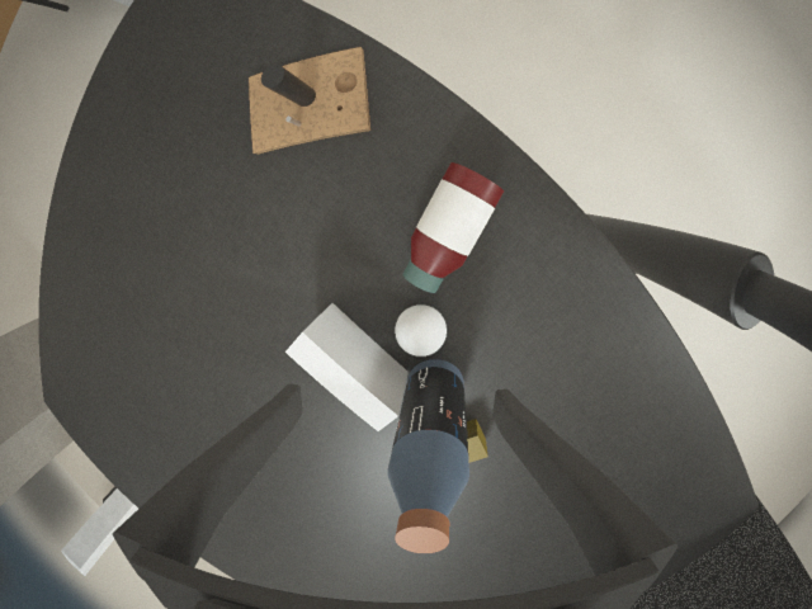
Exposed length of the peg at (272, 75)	0.061 m
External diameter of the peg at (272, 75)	0.019 m
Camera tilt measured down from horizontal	71 deg
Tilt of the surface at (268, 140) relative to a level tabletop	1 deg
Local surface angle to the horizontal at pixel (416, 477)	67 deg
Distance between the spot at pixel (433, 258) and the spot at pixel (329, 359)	0.106 m
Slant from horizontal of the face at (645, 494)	0 deg
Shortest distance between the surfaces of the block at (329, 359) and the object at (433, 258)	0.071 m
